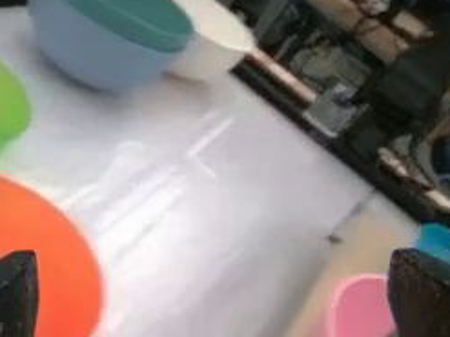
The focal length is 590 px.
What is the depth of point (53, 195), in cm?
39.2
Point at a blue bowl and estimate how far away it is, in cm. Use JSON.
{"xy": [93, 57], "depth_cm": 47.6}
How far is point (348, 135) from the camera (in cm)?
73.1
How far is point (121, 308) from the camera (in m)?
0.35
